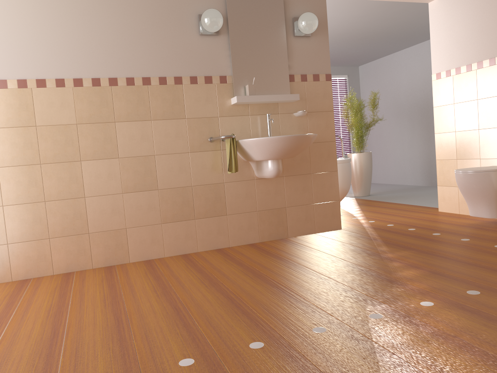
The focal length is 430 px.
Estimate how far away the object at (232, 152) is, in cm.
334.7
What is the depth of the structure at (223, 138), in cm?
332.3
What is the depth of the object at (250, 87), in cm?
348.0
